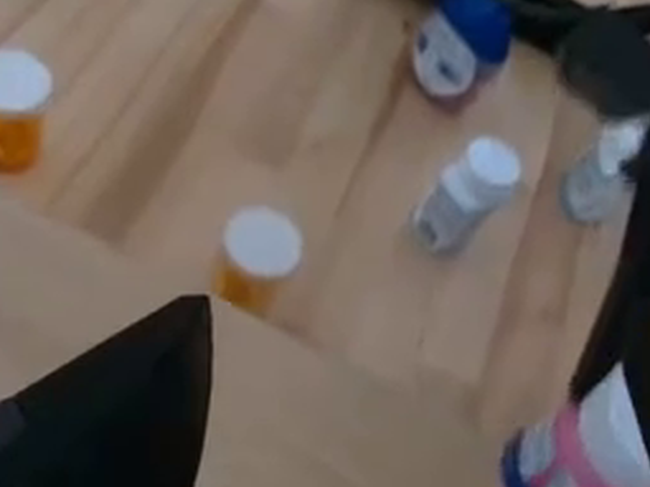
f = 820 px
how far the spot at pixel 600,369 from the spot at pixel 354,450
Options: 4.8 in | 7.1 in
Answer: 4.8 in
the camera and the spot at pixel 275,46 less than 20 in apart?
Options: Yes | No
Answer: No
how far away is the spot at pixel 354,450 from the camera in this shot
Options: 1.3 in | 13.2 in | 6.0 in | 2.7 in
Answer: 13.2 in
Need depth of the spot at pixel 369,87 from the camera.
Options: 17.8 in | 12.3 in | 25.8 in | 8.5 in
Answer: 25.8 in
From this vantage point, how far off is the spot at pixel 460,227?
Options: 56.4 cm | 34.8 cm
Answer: 56.4 cm
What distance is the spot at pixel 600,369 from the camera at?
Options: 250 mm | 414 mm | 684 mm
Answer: 250 mm
